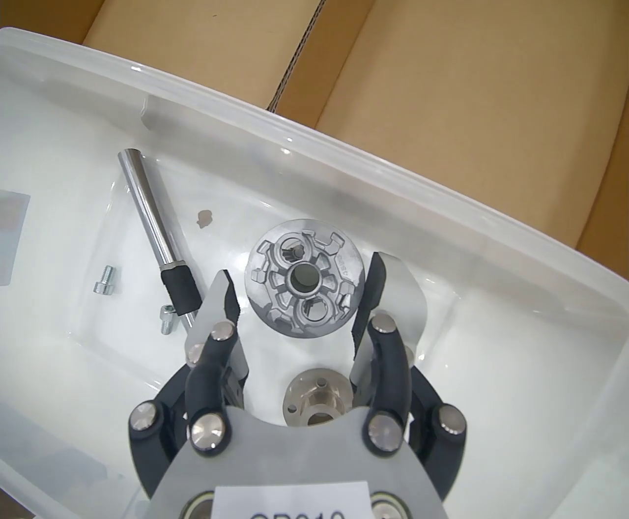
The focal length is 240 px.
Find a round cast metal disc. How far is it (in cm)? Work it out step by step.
Pixel: (275, 306)
Edges: (285, 335), (324, 223)
Span in the image = sqrt((324 - 285)^2 + (335 - 223)^2) = 119 px
Real span: about 5.4 cm
Depth = focal length * real span / span in the image = 240 * 5.4 / 119 = 10.9 cm
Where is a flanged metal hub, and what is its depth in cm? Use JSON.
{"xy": [319, 392], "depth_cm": 16.7}
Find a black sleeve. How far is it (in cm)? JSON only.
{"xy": [180, 289], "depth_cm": 16.4}
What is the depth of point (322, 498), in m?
0.045
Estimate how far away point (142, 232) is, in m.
0.184
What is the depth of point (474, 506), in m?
0.169
